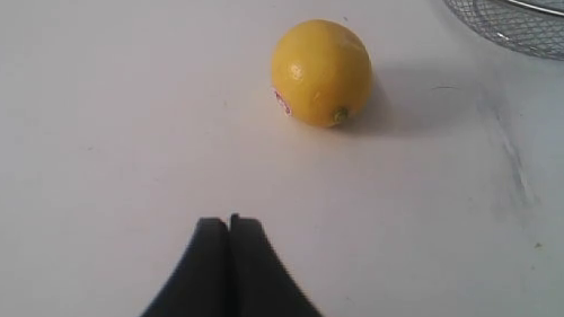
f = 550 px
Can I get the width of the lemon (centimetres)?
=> 5.3 centimeters
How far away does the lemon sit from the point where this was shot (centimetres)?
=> 28.7 centimeters
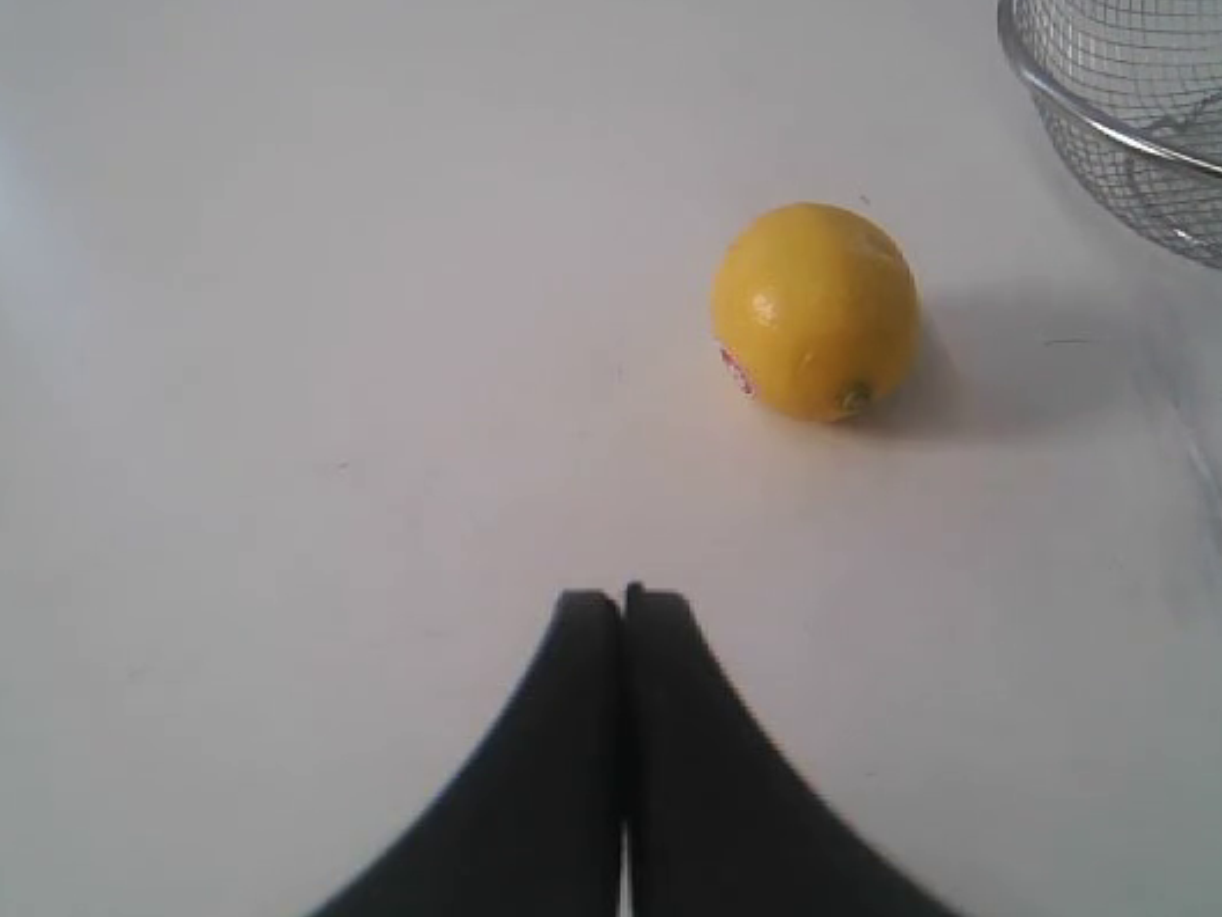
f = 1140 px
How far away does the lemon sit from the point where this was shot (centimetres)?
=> 28.9 centimeters
